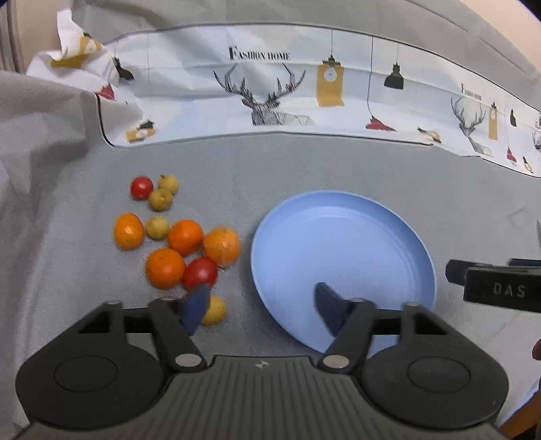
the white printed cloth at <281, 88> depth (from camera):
47.4 centimetres
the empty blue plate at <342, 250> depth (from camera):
26.6 centimetres
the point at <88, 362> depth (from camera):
4.9 centimetres
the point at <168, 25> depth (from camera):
34.7 centimetres
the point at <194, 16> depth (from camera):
34.6 centimetres
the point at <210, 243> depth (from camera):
23.1 centimetres
